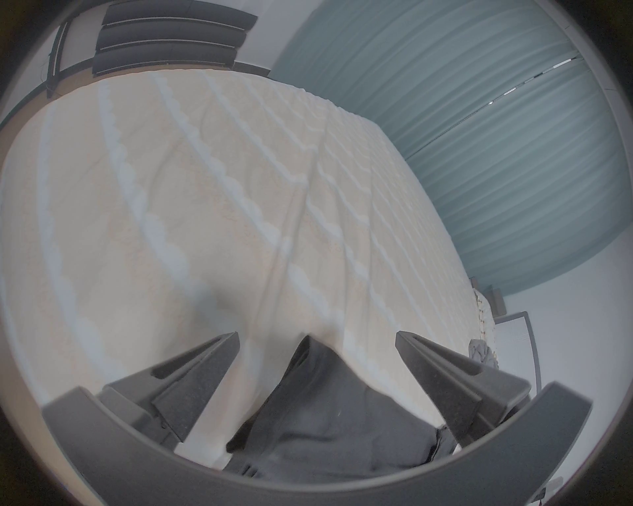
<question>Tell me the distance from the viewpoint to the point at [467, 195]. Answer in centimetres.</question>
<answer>About 105.4cm.</answer>
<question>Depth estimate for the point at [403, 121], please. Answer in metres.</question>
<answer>1.065m or so.</answer>
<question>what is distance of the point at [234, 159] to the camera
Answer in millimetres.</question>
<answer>That's 152mm.</answer>
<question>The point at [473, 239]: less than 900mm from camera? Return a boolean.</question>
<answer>false</answer>
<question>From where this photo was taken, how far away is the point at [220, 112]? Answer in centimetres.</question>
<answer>It's 16.0cm away.</answer>
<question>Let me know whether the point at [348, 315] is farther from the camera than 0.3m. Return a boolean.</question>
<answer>false</answer>
